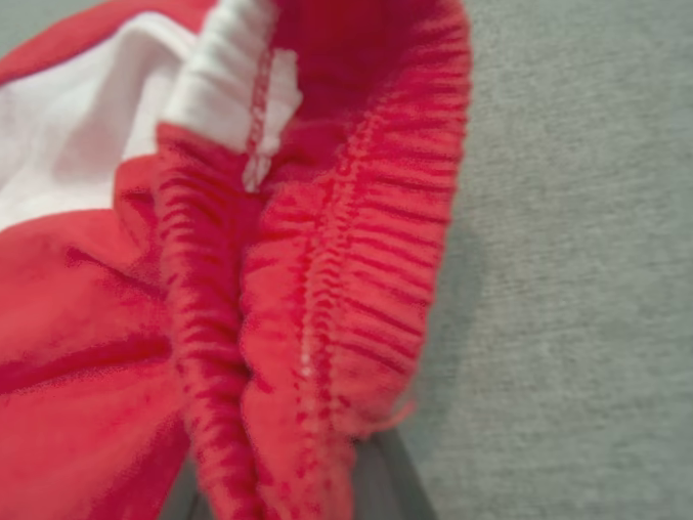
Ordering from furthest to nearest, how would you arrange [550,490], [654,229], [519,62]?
[519,62] > [654,229] > [550,490]

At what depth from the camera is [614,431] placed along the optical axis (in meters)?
0.085

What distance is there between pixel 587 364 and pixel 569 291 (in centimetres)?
1.4

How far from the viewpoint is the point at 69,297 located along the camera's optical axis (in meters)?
0.107

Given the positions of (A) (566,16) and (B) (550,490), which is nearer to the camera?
(B) (550,490)

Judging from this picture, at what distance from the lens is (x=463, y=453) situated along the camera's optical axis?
0.283 feet

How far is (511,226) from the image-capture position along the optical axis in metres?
0.109

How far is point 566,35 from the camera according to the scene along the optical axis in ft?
0.455

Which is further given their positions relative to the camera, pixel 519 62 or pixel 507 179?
pixel 519 62

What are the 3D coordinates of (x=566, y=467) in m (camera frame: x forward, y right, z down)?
(0.083, 0.034, 0.033)

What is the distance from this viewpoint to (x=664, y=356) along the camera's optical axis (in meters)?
0.090

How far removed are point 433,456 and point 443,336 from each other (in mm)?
22

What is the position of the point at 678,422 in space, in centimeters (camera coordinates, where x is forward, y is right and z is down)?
(8.5, 5.2, 2.6)

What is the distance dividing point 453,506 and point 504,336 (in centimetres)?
3.1

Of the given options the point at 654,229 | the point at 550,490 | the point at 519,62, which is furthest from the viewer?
the point at 519,62

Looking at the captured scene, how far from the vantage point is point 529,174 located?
11.5 centimetres

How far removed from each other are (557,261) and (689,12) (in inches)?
3.28

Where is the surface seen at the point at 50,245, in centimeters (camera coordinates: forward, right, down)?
(11.0, -6.9, -0.4)

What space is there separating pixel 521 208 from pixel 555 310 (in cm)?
2.4

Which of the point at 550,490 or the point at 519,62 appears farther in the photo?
the point at 519,62

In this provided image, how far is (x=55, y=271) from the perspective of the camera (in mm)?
108

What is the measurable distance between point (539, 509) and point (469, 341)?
0.029 metres

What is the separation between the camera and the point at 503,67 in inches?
5.34
